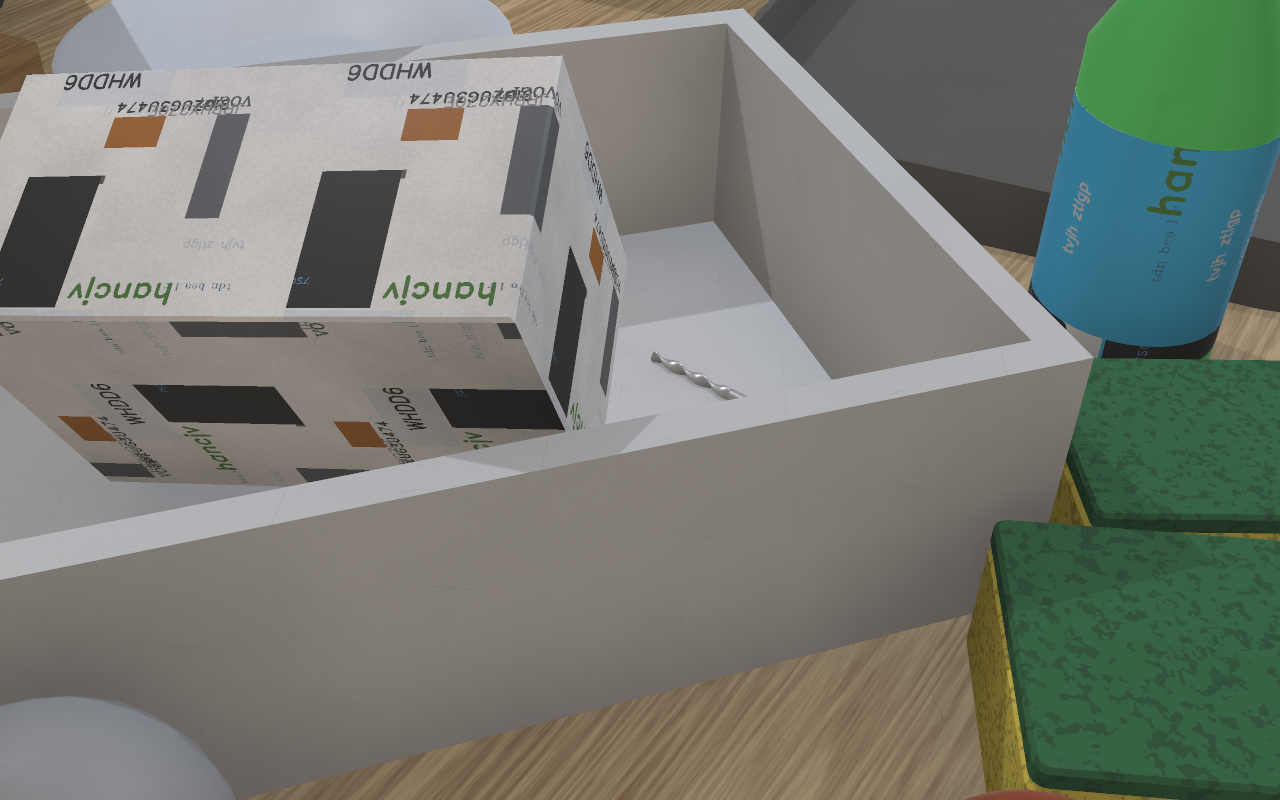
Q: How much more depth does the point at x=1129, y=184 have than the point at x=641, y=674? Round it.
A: 0.05 meters.
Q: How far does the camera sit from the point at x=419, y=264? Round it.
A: 0.28 meters.
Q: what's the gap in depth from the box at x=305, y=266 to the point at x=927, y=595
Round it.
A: 0.05 meters.
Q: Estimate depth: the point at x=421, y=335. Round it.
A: 0.28 meters.
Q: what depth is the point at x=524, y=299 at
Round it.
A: 0.28 meters.
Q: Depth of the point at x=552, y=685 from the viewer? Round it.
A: 0.31 meters.
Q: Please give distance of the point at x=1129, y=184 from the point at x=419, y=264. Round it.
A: 0.20 meters.
